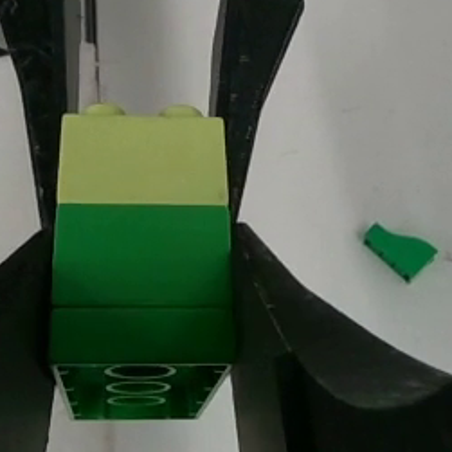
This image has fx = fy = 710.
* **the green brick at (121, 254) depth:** 12.8 cm
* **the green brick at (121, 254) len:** 3.1 cm
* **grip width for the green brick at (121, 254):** 1.8 cm
